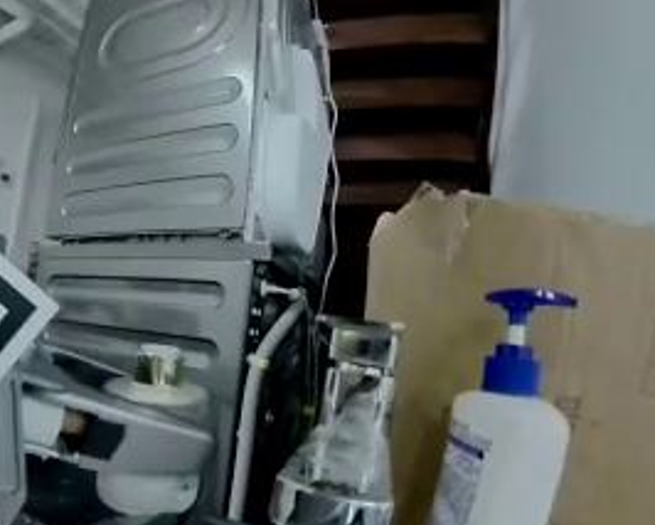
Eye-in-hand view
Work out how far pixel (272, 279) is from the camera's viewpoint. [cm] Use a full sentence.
The camera sees pixel (272, 279) at a depth of 60.9 cm.
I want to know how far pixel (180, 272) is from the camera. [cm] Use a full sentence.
The depth at pixel (180, 272) is 57.8 cm.
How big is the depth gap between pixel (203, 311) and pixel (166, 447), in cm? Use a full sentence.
The extra depth of pixel (203, 311) over pixel (166, 447) is 40.4 cm.
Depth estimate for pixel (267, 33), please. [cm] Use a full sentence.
From the viewpoint of this photo, pixel (267, 33) is 66.6 cm away.
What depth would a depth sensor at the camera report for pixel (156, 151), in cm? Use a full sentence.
From where the picture was taken, pixel (156, 151) is about 63.0 cm away.
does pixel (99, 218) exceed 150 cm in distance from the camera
Nope.
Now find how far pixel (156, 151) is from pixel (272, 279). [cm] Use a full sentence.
Pixel (272, 279) and pixel (156, 151) sit about 31.7 cm from each other.
